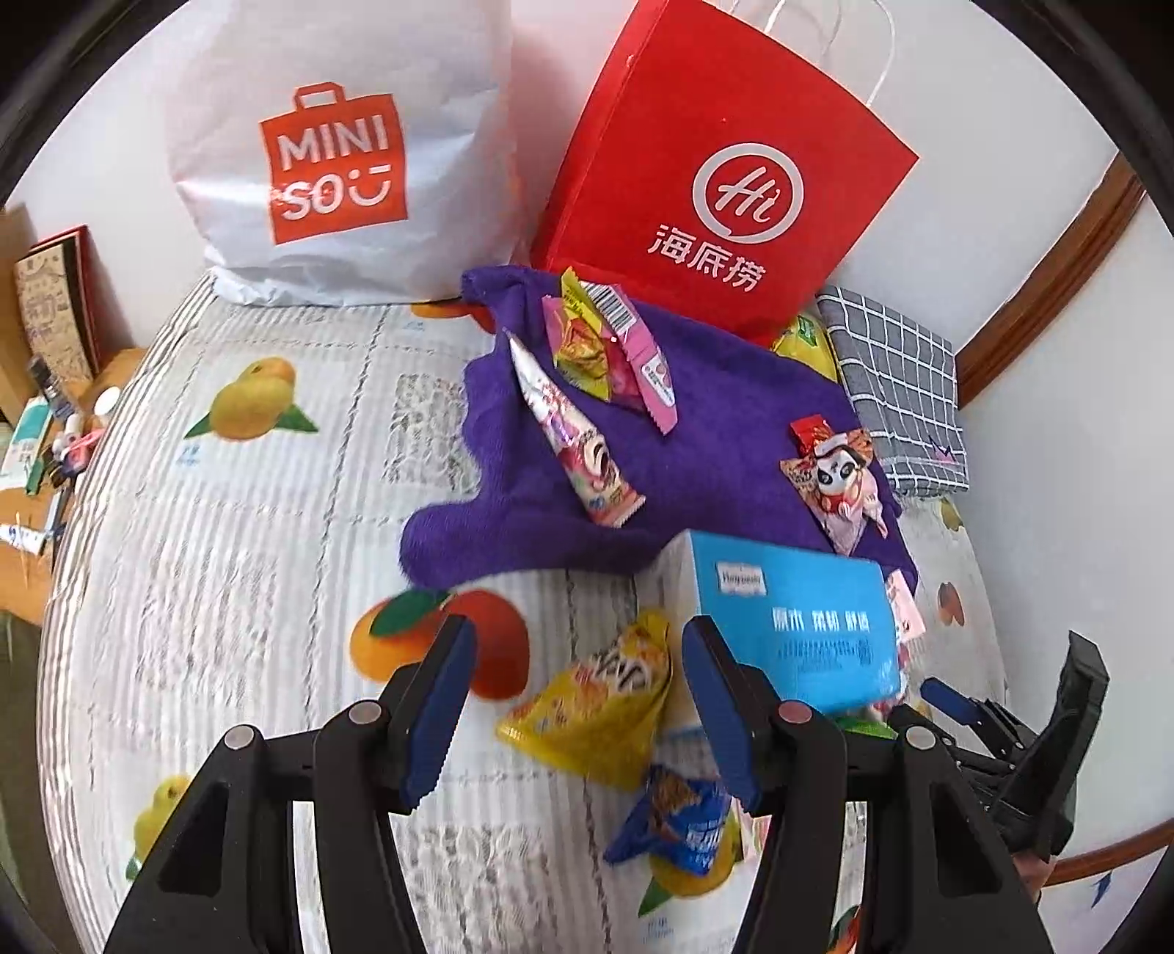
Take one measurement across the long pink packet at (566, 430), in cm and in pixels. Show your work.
Actual span: about 2.6 cm
Opposite edges: (548, 443), (587, 417)
Apparent span = sqrt((587 - 548)^2 + (443 - 417)^2) = 47 px
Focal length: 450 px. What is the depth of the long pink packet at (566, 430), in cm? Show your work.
Depth = focal length * actual span / apparent span = 450 * 2.6 / 47 = 24.9 cm
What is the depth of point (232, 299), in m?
0.230
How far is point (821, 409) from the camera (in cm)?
37.7
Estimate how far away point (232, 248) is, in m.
0.191
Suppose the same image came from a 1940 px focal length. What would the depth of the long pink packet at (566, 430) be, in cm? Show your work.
Depth = focal length * actual span / apparent span = 1940 * 2.6 / 47 = 107.3 cm
